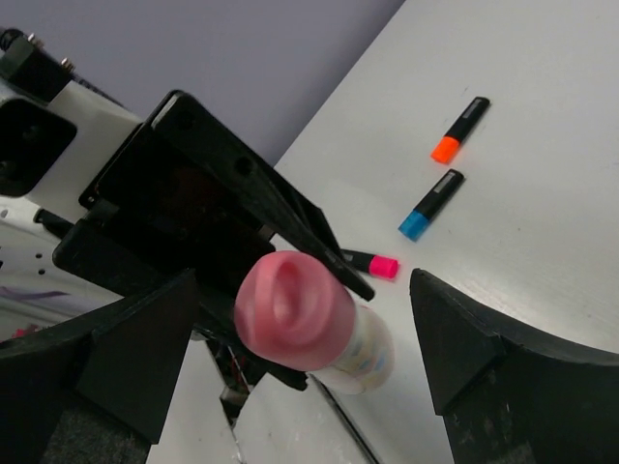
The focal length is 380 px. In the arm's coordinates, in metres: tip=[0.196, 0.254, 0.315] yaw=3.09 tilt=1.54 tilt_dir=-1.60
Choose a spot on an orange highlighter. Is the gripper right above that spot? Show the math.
Orange highlighter: pixel (443, 154)
Spot straight below the gripper: (303, 278)
Error right in the picture: about 0.006 m
Error up in the picture: about 0.314 m
Picture right, in the arm's axes = (cos(yaw), sin(yaw)) = (cos(3.09), sin(3.09)) = (-0.999, 0.052)
Picture up, in the arm's axes = (-sin(yaw), cos(yaw)) = (-0.052, -0.999)
Move = error right * picture right + error up * picture up = 0.006 * (-0.999, 0.052) + 0.314 * (-0.052, -0.999) = (-0.022, -0.313) m
Goal = tip + move = (0.196, 0.254) + (-0.022, -0.313) = (0.174, -0.059) m
Length of the move = sqrt((-0.022)^2 + (-0.313)^2) = 0.314 m
Lined up (within 0.02 m)? 0.314 >= 0.02, so no
